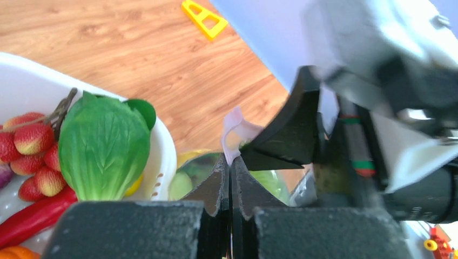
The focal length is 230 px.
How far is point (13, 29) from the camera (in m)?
0.423
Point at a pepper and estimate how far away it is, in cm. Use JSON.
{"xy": [39, 216], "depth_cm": 28.1}
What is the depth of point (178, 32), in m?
0.595
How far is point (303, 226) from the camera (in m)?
0.033
